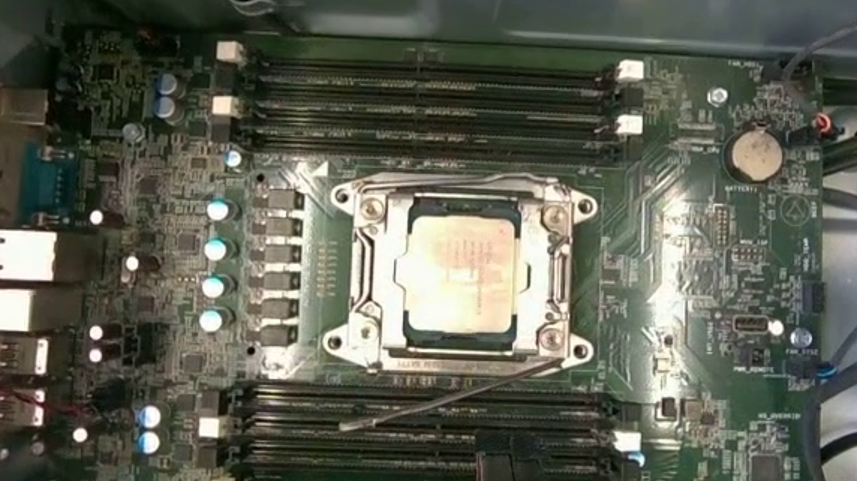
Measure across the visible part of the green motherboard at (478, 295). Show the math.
Real size ~ 28.6 cm
Endpoints: (88, 305), (822, 288)
Size in pixels = sqrt((822 - 88)**2 + (305 - 288)**2) = 734 px
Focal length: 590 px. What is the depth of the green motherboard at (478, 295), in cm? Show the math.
Distance from the camera = focal length * real size / size in pixels = 590 * 28.6 / 734 = 23.0 cm
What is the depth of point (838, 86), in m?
0.255
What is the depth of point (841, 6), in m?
0.197
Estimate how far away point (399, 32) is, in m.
0.236
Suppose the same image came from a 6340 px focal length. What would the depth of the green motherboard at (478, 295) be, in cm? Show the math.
Distance from the camera = focal length * real size / size in pixels = 6340 * 28.6 / 734 = 247.0 cm
